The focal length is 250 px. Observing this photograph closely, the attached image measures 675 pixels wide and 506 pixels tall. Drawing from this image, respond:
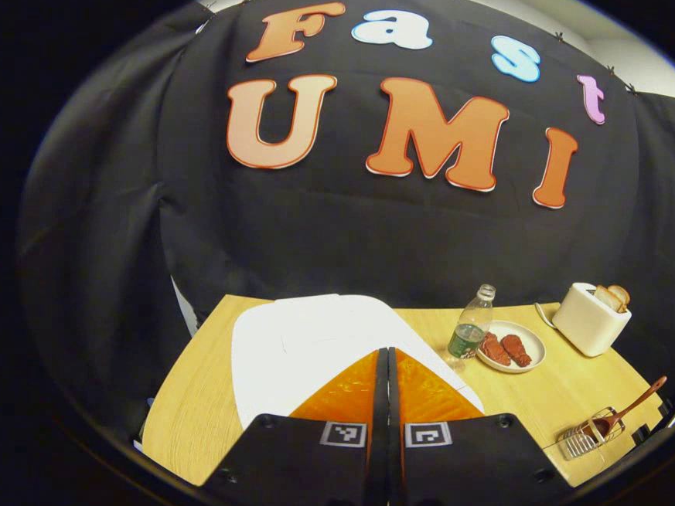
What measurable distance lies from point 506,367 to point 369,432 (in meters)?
0.467

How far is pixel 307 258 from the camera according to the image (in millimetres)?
695

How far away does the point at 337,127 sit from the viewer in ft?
1.725

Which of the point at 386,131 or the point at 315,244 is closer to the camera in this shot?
the point at 386,131

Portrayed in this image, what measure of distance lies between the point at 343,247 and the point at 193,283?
0.621 m

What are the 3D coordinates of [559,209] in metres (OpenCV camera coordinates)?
(0.675, -0.156, 0.524)

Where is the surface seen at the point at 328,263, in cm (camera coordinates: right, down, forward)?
(-2.7, 3.4, 69.1)

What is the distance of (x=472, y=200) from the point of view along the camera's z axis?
1.819 ft

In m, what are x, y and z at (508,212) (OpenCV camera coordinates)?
(0.464, -0.128, 0.553)

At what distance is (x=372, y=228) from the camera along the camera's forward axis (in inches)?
24.61

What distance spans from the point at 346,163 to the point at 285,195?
0.184m

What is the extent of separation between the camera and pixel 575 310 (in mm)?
395

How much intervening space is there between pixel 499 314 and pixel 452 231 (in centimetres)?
30.8

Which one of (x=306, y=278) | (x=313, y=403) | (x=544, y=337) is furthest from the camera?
(x=306, y=278)

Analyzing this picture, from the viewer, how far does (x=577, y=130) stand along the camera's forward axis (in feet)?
1.304

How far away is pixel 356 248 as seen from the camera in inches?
25.83

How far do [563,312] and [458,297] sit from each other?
33.3cm

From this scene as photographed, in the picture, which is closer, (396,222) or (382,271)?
(396,222)

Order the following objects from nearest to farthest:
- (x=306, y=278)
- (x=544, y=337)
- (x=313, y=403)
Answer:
(x=313, y=403)
(x=544, y=337)
(x=306, y=278)

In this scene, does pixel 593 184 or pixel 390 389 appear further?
pixel 593 184

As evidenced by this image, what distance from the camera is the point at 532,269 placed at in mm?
614

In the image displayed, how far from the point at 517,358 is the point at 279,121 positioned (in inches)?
33.39

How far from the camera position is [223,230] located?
76.3 centimetres
